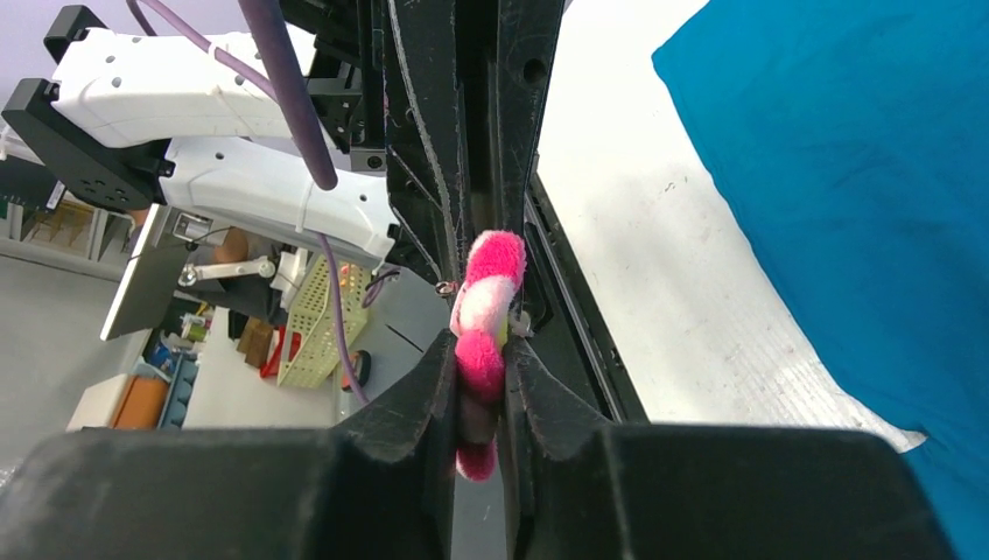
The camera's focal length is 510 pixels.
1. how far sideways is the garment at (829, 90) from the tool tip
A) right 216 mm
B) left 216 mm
A
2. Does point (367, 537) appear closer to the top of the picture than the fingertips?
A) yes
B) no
B
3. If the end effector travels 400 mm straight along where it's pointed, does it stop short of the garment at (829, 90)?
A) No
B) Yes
A
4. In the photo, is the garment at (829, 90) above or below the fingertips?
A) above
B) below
A
